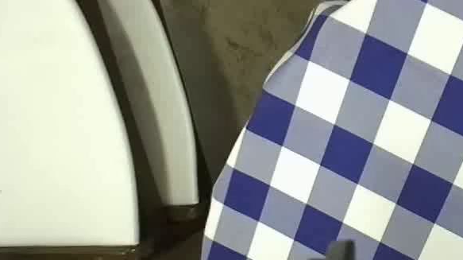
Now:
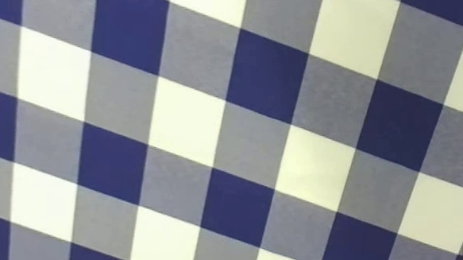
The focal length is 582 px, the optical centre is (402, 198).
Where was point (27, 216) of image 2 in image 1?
[359, 222]
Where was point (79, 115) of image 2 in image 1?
[415, 161]
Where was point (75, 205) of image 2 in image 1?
[394, 219]
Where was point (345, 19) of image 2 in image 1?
out of view
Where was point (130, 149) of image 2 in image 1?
[443, 187]
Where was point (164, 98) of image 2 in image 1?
out of view
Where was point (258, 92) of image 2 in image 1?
out of view
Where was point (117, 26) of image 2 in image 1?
[457, 108]
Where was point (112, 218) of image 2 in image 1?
[418, 231]
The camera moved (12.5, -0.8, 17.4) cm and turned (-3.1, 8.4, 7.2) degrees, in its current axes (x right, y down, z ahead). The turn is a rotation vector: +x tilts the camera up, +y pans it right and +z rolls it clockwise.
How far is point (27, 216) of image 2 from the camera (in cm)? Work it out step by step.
Same point in image 1: (359, 222)
Lens distortion: small
Without the rotation = (359, 222) rotated by (3.1, -8.4, -7.2) degrees = (273, 201)
Shift in x = 273 - 27 = 246 px
Pixels from centre = 273 - 402 = -129 px
Depth = (focal length * move right - pixels from centre * move ahead) / shift = (582 * 12.5 - (-129) * 17.4) / 246 = (7275 - (-2244.6)) / 246 = 9519.6 / 246 = 38.7 cm
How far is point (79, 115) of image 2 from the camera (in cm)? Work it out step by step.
Same point in image 1: (415, 161)
Lens distortion: small
Without the rotation = (415, 161) rotated by (3.1, -8.4, -7.2) degrees = (323, 133)
Shift in x = 323 - 79 = 244 px
Pixels from centre = 323 - 402 = -79 px
Depth = (focal length * move right - pixels from centre * move ahead) / shift = (582 * 12.5 - (-79) * 17.4) / 244 = (7275 - (-1374.6)) / 244 = 8649.6 / 244 = 35.4 cm
